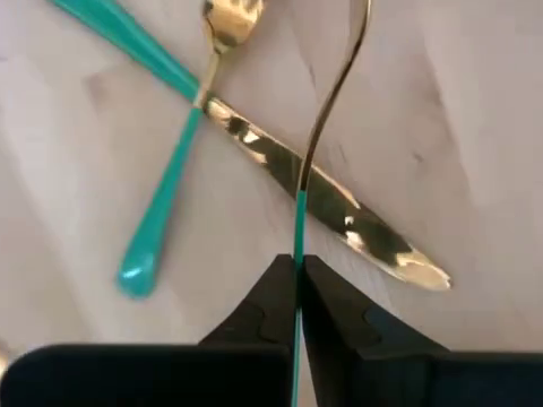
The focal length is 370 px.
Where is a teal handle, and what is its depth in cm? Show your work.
Location: (104, 16)
Opposite edges: (122, 49), (139, 26)
Apparent size = sqrt((139 - 122)^2 + (49 - 26)^2) = 29 px
True size ≈ 1.3 cm
Depth = focal length * true size / apparent size = 370 * 1.3 / 29 = 16.6 cm
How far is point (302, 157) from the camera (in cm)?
16.2
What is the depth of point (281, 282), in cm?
8.4
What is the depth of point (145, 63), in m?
0.16
